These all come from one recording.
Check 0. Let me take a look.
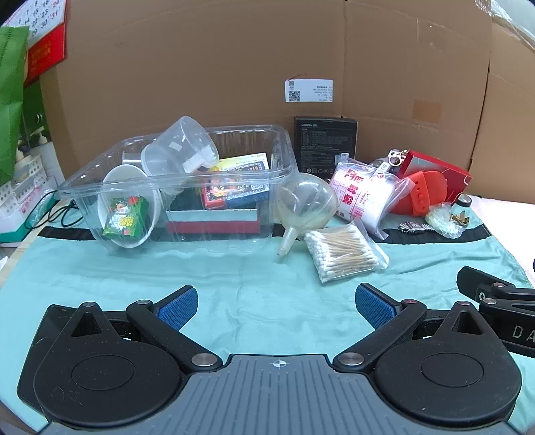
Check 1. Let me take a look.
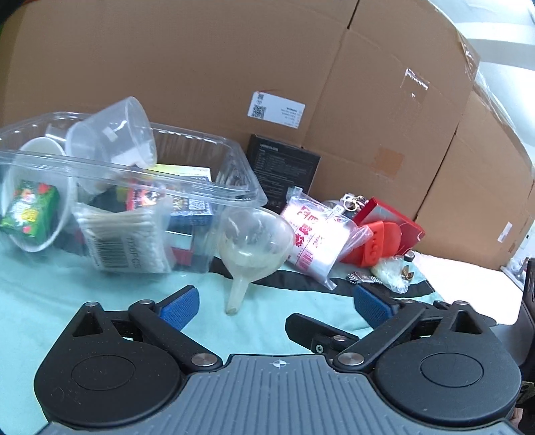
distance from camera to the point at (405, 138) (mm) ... 425
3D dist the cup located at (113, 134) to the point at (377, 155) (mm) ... 425
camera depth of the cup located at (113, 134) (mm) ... 197
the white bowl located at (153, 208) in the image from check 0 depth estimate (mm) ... 309
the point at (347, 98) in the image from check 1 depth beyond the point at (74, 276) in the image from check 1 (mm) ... 178
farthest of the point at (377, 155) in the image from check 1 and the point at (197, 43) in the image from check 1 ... point at (377, 155) in the image from check 1
